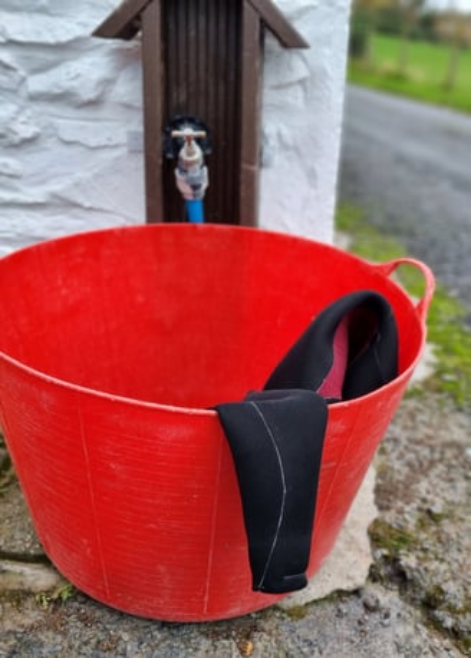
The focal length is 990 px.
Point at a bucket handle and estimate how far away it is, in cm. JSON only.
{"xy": [422, 270], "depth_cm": 128.6}
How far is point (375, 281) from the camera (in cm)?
137.2
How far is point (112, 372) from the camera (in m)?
1.505
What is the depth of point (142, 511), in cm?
111.4
